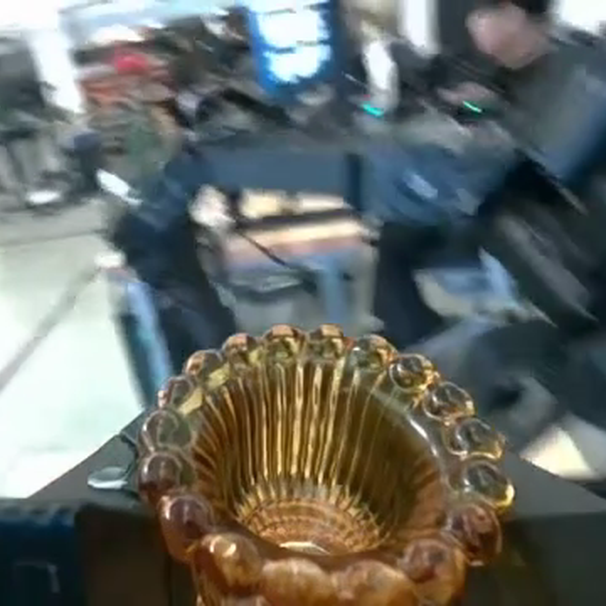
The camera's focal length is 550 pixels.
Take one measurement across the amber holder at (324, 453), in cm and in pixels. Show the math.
True span ≈ 4.5 cm
Edge pixels: (137, 465), (500, 465)
Apparent span = 500 − 137 = 363 px
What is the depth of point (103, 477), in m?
0.065
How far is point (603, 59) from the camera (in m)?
0.275
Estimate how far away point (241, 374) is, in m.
0.085
